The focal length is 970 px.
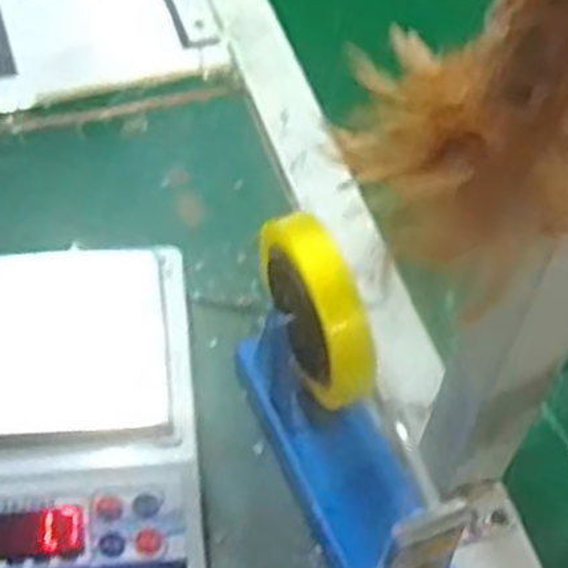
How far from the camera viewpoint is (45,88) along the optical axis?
826 mm

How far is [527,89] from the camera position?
0.31 m

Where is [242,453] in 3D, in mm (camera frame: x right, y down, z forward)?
(-27, 109, 619)

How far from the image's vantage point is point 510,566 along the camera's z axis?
56.3cm

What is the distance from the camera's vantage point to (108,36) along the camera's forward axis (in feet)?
2.80

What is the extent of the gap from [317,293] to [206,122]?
12.70 inches

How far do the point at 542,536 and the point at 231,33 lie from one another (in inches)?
19.37

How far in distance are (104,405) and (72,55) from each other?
401 millimetres

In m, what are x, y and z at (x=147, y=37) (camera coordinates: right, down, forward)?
(-0.118, -0.211, 0.852)

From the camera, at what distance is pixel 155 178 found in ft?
2.49

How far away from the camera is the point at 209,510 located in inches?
23.58

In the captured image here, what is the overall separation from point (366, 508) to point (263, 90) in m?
0.39

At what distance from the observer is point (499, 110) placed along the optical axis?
0.31 m

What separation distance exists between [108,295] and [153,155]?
8.03 inches

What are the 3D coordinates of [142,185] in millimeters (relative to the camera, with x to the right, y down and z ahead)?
(-109, -76, 756)

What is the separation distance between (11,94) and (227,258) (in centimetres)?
25.4

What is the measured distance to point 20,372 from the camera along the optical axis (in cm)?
56.1

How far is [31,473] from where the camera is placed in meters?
0.54
